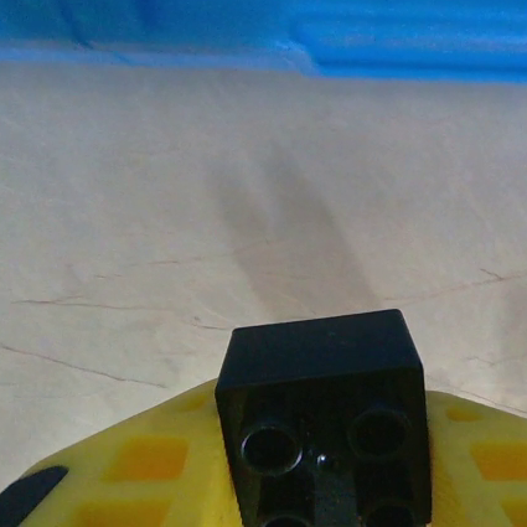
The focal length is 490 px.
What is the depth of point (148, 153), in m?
0.147
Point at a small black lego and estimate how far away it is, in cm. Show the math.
Pixel: (320, 409)
Opposite edges: (224, 435), (427, 416)
Span in pixels = √((427 - 224)² + (435 - 416)²) = 204 px
Real span ≈ 3.1 cm
Distance = focal length · real span / span in pixels = 490 · 3.1 / 204 = 7.4 cm
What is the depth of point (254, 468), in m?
0.071
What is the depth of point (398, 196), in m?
0.151
